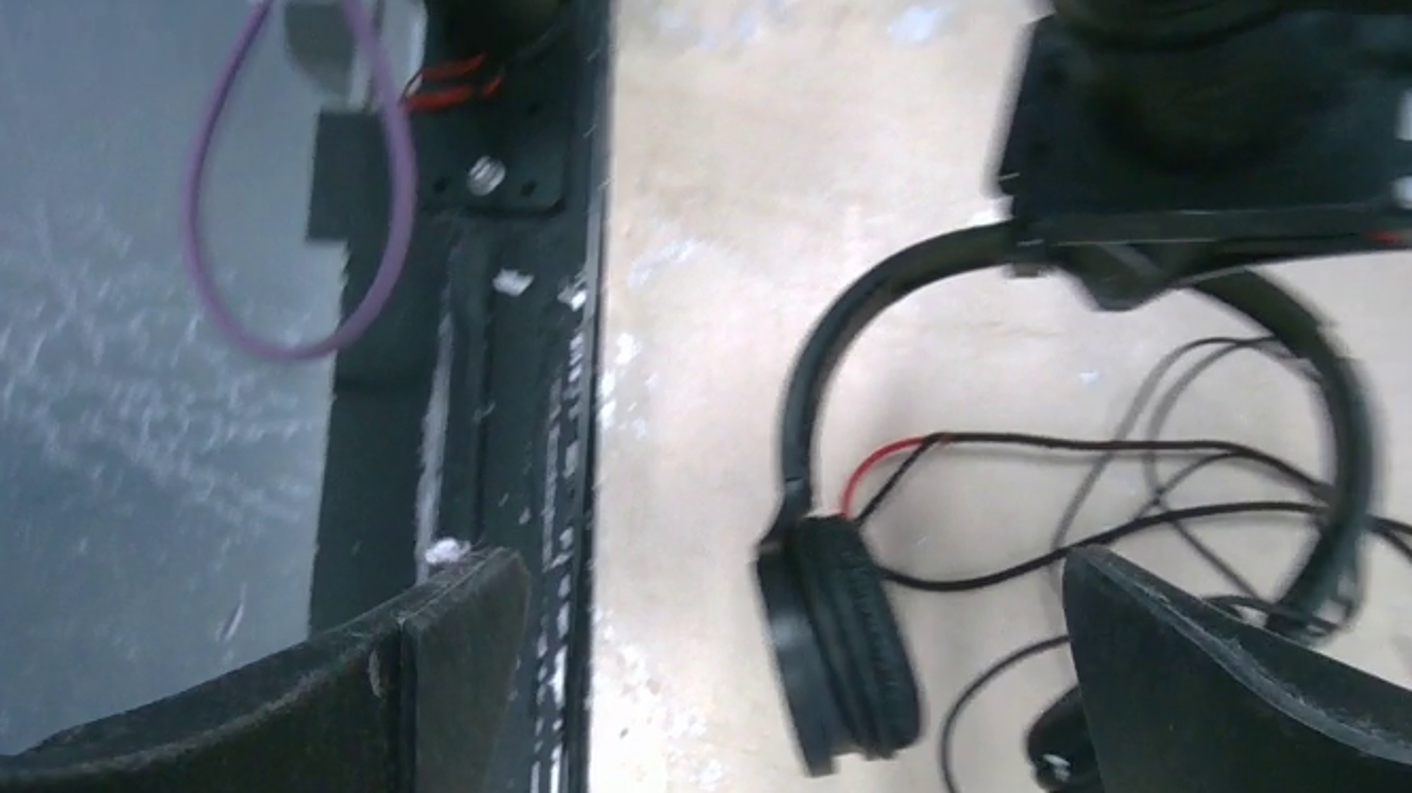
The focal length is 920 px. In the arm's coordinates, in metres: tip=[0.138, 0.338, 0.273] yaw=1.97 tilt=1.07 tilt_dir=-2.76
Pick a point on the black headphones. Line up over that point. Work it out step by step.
Black headphones: pixel (834, 626)
Going straight down, the gripper lands at: (788, 591)
Gap right in the picture ≈ 0.011 m
Gap up in the picture ≈ -0.009 m
Picture right, in the arm's axes = (cos(yaw), sin(yaw)) = (cos(1.97), sin(1.97)) = (-0.389, 0.921)
Picture up, in the arm's axes = (-sin(yaw), cos(yaw)) = (-0.921, -0.389)
Move = gap right * picture right + gap up * picture up = 0.011 * (-0.389, 0.921) + (-0.009) * (-0.921, -0.389) = (0.004, 0.014) m
New position = tip + move = (0.138, 0.338) + (0.004, 0.014) = (0.142, 0.352) m
Distance to move = sqrt(0.004^2 + 0.014^2) = 0.015 m
Lined up before the move (within 0.02 m)? 0.015 < 0.02, so yes
